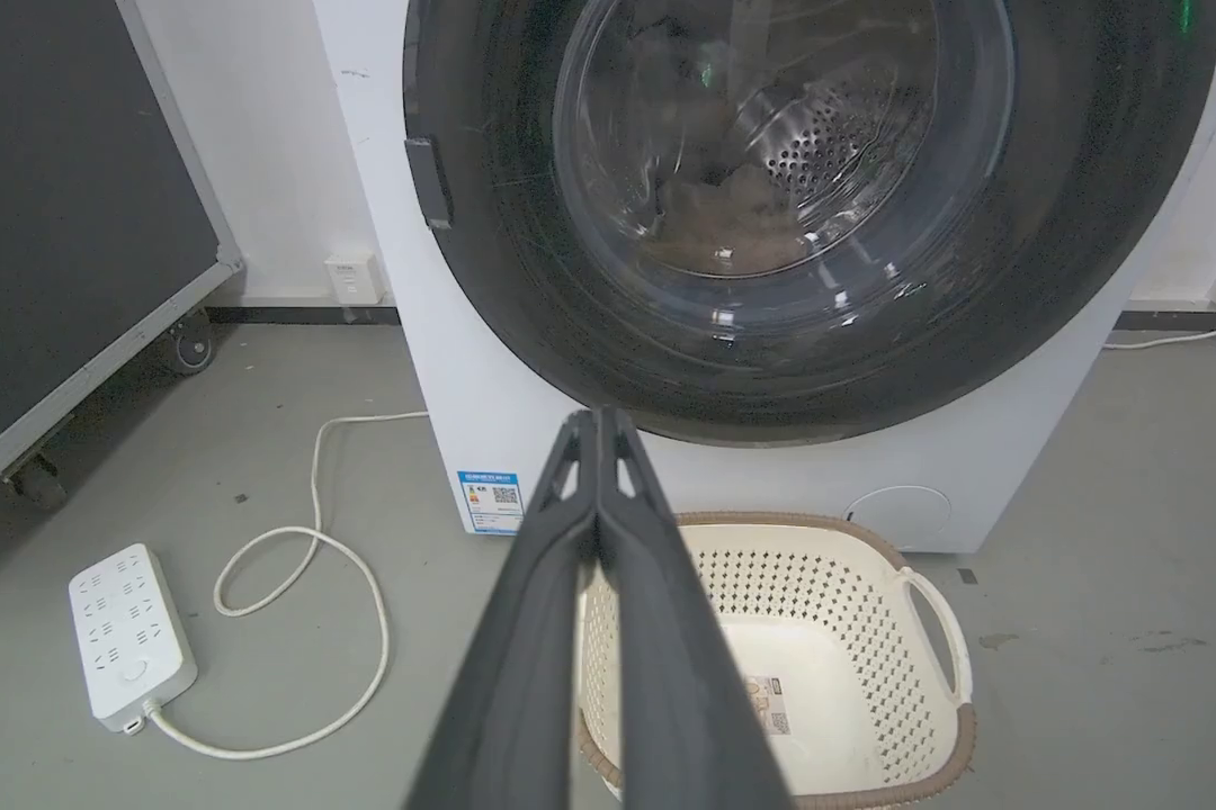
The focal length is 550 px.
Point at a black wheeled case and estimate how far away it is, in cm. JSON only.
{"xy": [24, 226], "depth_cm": 69.2}
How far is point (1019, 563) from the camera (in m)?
0.652
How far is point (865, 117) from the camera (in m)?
0.389
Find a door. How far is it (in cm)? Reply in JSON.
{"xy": [519, 280], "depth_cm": 43.1}
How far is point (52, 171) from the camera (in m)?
0.723
